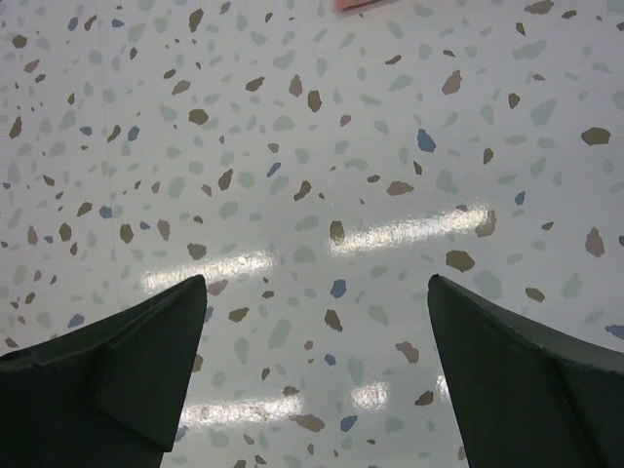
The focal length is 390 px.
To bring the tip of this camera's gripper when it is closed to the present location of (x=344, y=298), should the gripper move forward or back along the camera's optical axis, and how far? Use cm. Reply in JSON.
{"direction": "forward", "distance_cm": 16.0}

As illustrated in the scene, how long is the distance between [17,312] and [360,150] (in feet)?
1.218

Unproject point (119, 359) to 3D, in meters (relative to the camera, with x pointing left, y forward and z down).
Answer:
(0.045, 0.085, 0.027)

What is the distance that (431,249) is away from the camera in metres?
0.299

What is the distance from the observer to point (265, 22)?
357mm

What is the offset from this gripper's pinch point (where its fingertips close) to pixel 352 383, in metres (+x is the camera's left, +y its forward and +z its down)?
(-0.027, 0.150, 0.094)

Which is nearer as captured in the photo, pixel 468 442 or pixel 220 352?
pixel 468 442

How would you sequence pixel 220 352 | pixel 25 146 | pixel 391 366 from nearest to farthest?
pixel 391 366 → pixel 220 352 → pixel 25 146

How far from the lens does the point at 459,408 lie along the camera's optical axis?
0.383 ft

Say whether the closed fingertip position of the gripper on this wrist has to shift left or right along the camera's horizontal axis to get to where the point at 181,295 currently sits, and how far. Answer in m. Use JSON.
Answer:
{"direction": "left", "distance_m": 0.043}

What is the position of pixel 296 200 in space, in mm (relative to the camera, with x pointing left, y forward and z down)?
(20, 328, -34)

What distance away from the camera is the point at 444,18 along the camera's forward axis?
12.59 inches

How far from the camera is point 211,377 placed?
32.5 centimetres

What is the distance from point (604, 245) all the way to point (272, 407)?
280 mm

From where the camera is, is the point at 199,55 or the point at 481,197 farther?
the point at 199,55

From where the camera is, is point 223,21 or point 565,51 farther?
point 223,21

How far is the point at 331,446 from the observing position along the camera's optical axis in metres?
0.297

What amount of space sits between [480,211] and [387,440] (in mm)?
188

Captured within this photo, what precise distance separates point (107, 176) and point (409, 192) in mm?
290

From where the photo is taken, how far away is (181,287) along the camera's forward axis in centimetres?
12.8

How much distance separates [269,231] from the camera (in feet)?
1.084

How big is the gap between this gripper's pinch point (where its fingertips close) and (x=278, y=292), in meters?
0.177

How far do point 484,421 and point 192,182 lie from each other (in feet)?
1.037

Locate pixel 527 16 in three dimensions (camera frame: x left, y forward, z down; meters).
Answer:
(-0.167, 0.305, -0.180)

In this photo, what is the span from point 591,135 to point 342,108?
0.632 feet

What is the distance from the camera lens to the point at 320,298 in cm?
31.3

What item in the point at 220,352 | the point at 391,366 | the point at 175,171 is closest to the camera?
the point at 391,366
